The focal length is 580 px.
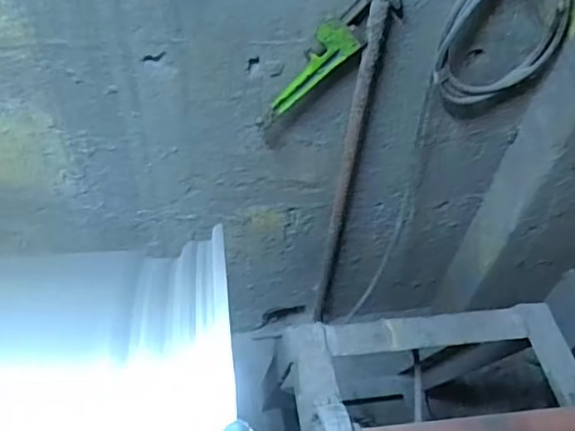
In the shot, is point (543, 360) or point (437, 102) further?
point (437, 102)

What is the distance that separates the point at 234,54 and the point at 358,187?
1.143 ft

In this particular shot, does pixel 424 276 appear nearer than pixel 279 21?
No

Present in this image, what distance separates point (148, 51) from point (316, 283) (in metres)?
0.619

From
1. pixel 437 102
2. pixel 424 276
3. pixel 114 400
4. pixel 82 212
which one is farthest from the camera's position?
pixel 424 276

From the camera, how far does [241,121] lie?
2.903 ft

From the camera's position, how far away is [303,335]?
742 millimetres

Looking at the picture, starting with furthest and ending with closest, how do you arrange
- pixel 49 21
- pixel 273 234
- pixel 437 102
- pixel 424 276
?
pixel 424 276 → pixel 273 234 → pixel 437 102 → pixel 49 21

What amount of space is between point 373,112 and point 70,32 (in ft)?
1.469

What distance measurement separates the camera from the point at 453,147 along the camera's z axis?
3.194 feet

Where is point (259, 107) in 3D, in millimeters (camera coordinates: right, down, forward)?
(-42, -162, 862)

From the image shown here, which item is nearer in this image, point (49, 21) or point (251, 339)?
point (49, 21)

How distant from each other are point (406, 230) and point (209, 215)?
0.385 metres

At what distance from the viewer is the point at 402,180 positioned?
101.4 centimetres

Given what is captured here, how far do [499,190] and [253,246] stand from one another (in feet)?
1.522

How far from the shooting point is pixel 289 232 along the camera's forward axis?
1098 millimetres

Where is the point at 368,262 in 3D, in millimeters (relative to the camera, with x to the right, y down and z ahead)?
(166, 96, 1181)

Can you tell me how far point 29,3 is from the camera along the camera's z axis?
2.303 ft

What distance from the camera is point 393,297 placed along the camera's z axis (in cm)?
128.3

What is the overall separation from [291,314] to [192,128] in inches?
24.09

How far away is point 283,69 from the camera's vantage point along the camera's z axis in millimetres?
814

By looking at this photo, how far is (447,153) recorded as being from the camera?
98.3 cm

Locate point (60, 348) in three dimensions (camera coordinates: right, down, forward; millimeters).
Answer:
(-174, 102, 442)
